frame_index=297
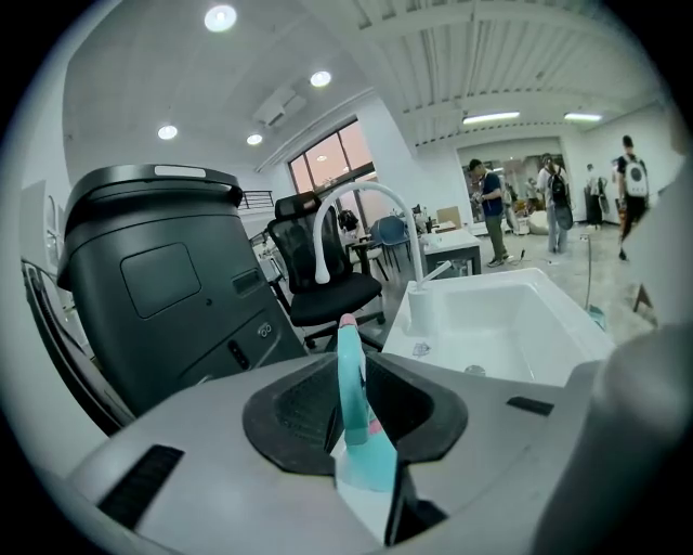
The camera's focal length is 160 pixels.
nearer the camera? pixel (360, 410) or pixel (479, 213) pixel (360, 410)
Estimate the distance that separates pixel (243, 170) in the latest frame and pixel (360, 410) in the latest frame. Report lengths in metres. approx. 7.18 meters
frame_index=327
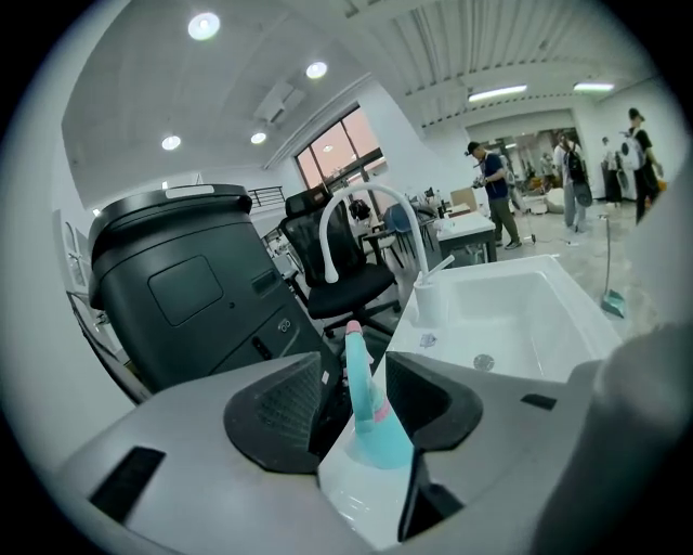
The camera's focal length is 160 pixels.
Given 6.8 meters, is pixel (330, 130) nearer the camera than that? yes
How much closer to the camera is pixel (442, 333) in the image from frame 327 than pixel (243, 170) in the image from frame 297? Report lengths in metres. 4.39 meters
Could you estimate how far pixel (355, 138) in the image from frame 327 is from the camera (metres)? approx. 4.12 meters
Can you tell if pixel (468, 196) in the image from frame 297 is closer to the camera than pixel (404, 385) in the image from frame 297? no
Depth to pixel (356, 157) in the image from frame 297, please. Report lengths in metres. approx. 4.40 meters
